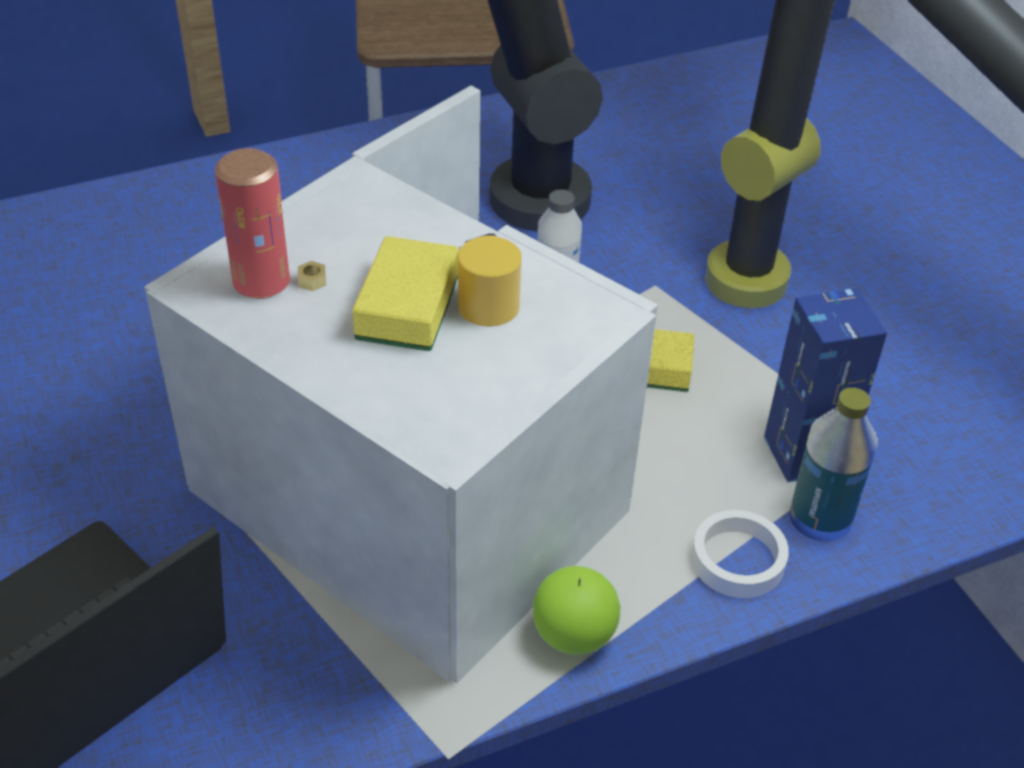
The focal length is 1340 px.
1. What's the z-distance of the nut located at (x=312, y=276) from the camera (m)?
1.23 metres
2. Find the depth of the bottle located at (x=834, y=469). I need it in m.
1.32 metres
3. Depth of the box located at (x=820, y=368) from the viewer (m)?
1.33 metres
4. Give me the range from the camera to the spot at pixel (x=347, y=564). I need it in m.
1.27 metres
